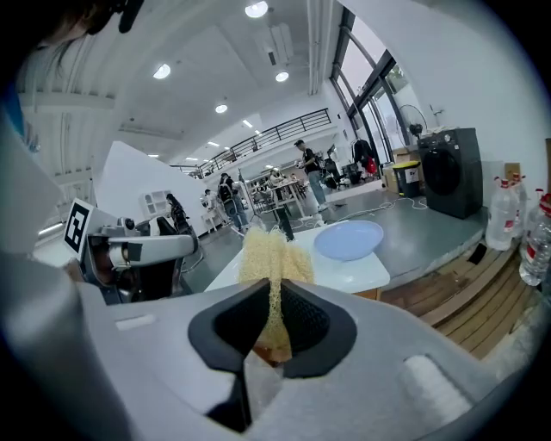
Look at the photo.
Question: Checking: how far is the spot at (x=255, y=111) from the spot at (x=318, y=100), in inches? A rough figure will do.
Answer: 122

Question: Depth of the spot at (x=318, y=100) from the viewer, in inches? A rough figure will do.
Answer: 188

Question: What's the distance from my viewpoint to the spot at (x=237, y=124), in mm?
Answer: 5770

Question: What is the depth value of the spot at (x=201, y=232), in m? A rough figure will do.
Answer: 4.37

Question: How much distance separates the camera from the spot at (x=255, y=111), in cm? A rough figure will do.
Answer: 545

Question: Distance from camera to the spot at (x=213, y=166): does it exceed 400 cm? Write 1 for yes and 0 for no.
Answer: 1

